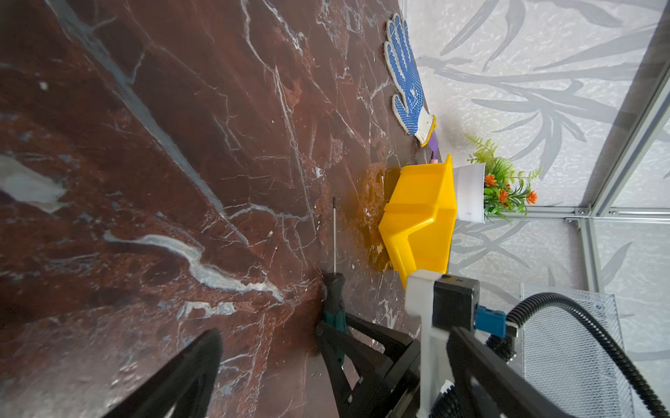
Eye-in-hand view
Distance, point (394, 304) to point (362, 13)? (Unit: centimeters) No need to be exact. 41 centimetres
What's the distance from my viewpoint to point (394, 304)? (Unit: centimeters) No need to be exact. 41 centimetres
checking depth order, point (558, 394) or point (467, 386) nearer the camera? Point (467, 386)
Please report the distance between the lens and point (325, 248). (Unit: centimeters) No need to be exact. 24 centimetres
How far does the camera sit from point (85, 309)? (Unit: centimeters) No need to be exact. 10 centimetres
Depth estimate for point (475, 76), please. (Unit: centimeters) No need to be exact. 51 centimetres
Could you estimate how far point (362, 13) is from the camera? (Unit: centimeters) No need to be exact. 30 centimetres
